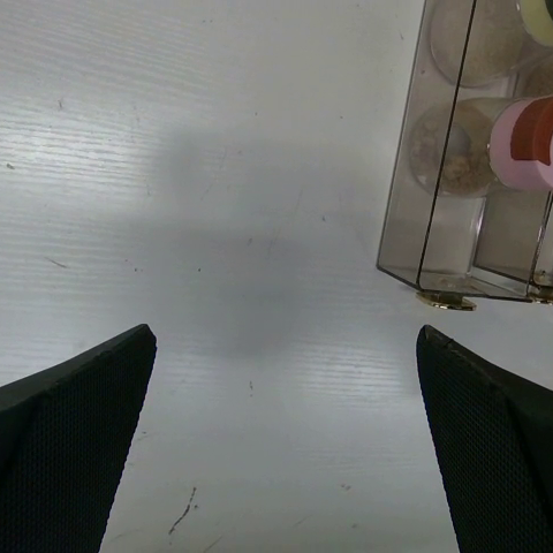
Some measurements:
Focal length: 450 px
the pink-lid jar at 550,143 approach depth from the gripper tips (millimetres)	102
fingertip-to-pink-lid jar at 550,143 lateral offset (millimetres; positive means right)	122
